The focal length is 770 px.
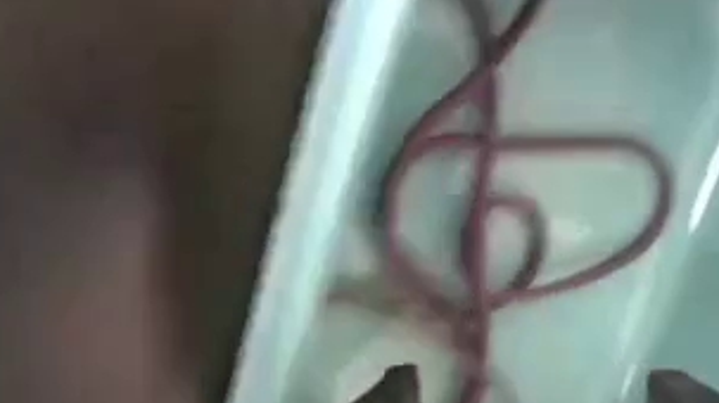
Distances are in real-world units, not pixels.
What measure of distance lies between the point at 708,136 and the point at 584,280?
0.132 ft

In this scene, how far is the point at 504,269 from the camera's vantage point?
15.5 cm

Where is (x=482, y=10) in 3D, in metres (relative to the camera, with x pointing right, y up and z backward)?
(0.022, 0.034, -0.137)

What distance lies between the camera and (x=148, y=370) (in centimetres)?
14.3

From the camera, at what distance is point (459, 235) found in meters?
0.150

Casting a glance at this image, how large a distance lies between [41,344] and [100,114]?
0.041 metres

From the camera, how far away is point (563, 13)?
14.1 centimetres

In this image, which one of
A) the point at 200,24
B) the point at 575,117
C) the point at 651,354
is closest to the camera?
the point at 200,24

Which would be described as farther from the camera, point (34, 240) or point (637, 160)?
point (637, 160)

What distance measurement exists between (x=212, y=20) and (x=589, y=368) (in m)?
0.109

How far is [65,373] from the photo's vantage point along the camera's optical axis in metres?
0.139

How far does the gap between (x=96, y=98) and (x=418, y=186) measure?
5.6 cm

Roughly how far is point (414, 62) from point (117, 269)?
62 mm

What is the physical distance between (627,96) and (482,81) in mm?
32

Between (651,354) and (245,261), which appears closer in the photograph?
(245,261)

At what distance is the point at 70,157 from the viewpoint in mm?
129

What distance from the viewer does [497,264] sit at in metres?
0.154

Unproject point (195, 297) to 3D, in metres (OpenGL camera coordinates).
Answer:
(-0.029, -0.017, -0.141)

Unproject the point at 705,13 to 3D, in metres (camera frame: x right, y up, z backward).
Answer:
(0.068, 0.037, -0.147)

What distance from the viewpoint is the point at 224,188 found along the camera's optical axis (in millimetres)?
136

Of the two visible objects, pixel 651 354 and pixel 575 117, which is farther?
pixel 651 354

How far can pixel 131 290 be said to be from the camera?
5.42 inches

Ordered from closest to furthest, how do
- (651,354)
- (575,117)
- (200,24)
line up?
(200,24) → (575,117) → (651,354)
